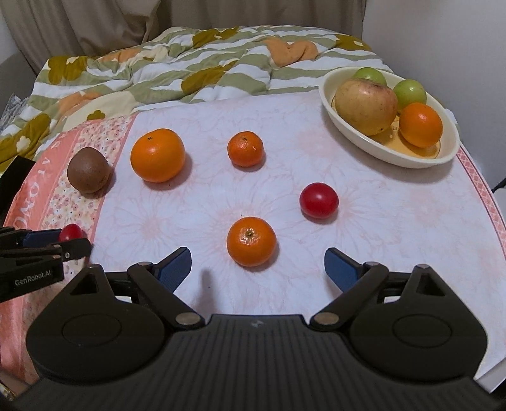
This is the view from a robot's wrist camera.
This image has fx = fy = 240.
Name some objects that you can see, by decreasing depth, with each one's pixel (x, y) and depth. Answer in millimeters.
green striped blanket: [182, 65]; 756 mm
green round fruit: [372, 74]; 253 mm
green round fruit: [407, 92]; 242 mm
white oval bowl: [450, 141]; 219 mm
orange fruit: [245, 149]; 217 mm
orange fruit: [419, 124]; 209 mm
brown kiwi: [88, 170]; 208 mm
orange fruit: [159, 155]; 204 mm
orange fruit: [251, 241]; 162 mm

